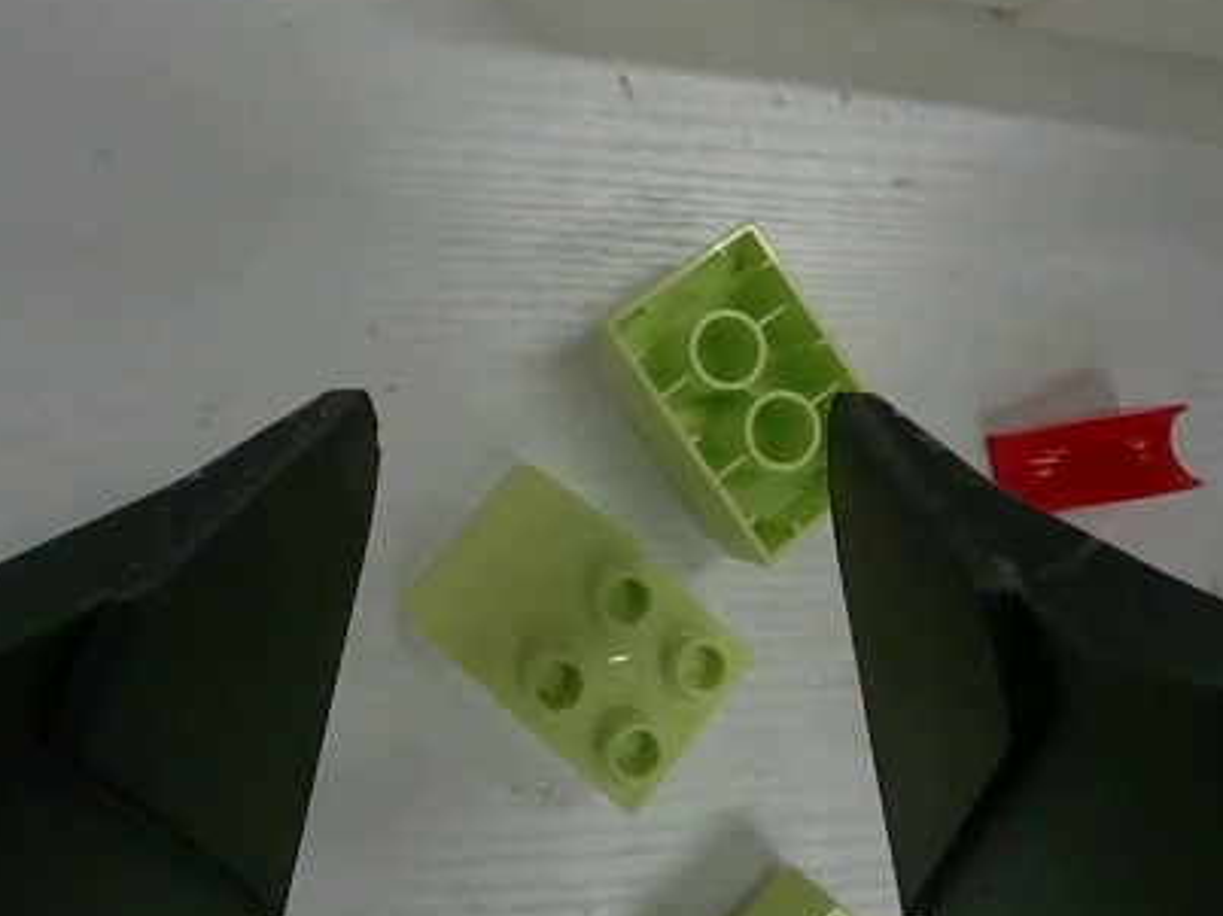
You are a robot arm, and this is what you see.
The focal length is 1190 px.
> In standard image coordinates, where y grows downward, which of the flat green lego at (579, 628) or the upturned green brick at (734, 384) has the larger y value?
the flat green lego
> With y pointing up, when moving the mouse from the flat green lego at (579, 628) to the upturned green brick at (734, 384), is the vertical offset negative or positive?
positive
